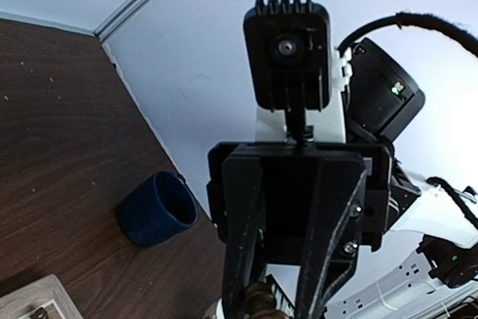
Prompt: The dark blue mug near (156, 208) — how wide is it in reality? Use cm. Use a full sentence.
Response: Side to side, the width of the dark blue mug near (156, 208) is about 8.3 cm.

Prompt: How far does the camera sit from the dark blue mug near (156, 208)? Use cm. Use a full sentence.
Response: By my estimate, the dark blue mug near (156, 208) is 39.9 cm from the camera.

